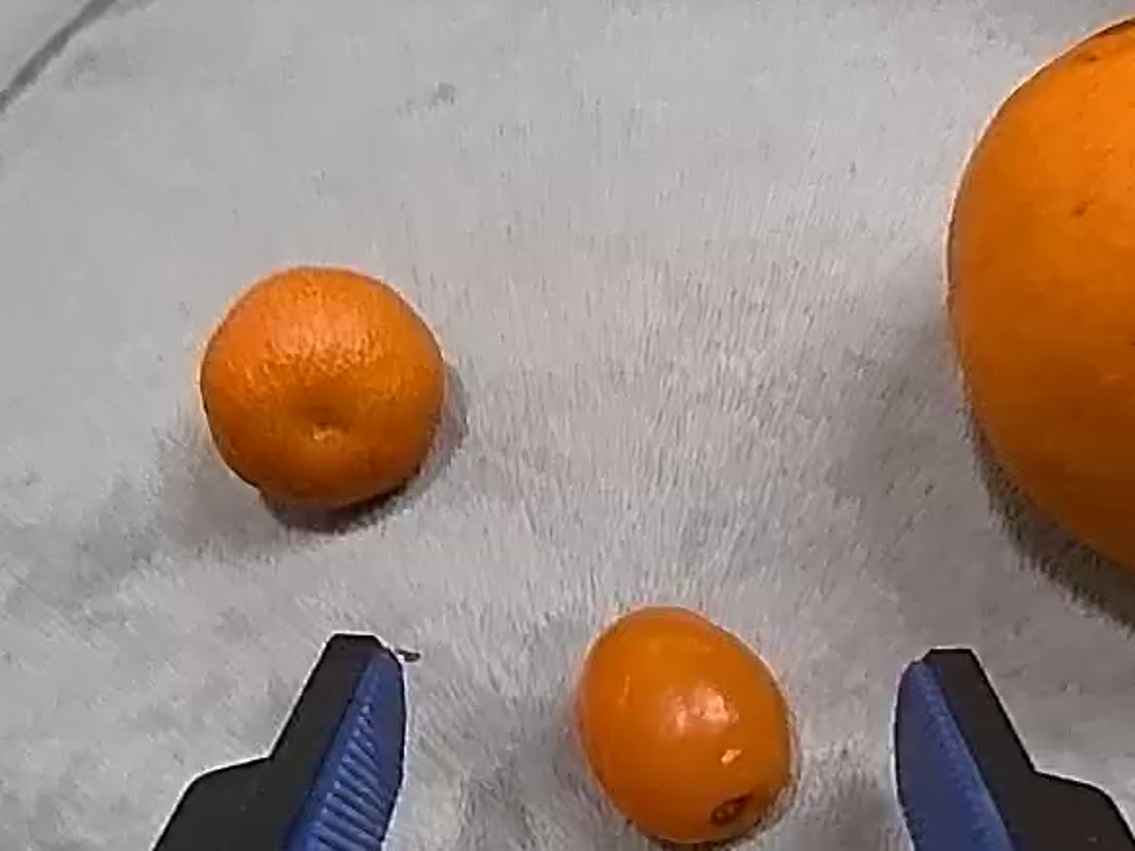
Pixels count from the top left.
(1) teleop here, will the small glossy orange oval fruit at (679,706) fit between the pads at 2 in open? Reply YES or NO.
Solution: YES
